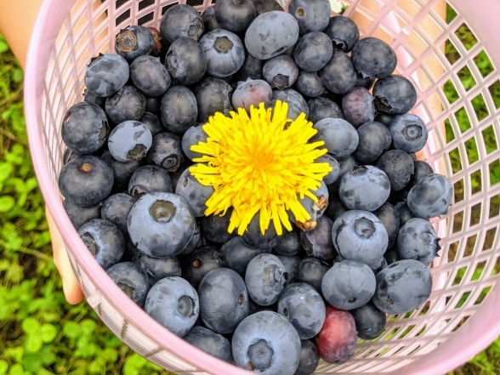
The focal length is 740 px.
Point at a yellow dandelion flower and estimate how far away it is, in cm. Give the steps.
Position in the image: (260, 167)
Edges: (190, 148), (320, 180)
Apparent span = √((320 − 190)² + (180 − 148)²) = 134 px
Actual span ≈ 3.6 cm
Depth = focal length × actual span ÷ apparent span = 740 × 3.6 ÷ 134 = 19.9 cm
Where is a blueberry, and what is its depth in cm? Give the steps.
Position in the image: (161, 224)
Edges: (127, 224), (195, 225)
Apparent span = √((195 − 127)² + (225 − 224)²) = 68 px
Actual span ≈ 1.8 cm
Depth = focal length × actual span ÷ apparent span = 740 × 1.8 ÷ 68 = 19.6 cm
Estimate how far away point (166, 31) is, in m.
0.23
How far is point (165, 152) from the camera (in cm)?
21.7
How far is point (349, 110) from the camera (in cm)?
23.3
